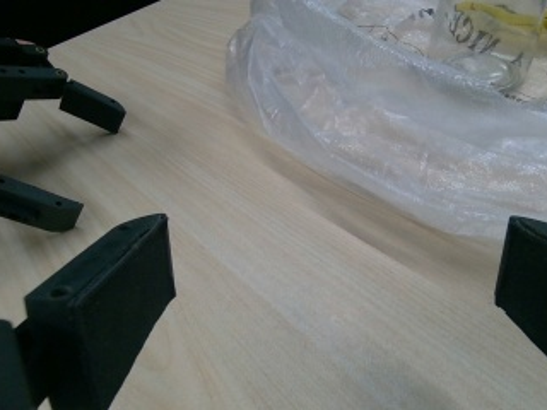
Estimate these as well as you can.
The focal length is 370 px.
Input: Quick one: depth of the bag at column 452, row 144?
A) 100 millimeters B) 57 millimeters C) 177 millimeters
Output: C
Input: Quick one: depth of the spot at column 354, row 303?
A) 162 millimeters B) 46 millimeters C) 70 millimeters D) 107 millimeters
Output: A
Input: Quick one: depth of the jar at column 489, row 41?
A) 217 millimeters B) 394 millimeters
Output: A
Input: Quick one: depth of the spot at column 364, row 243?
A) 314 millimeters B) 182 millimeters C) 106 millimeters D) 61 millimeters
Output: B
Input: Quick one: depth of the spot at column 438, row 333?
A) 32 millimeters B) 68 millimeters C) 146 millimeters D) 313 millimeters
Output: C
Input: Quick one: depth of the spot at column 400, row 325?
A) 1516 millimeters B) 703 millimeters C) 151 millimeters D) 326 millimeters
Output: C
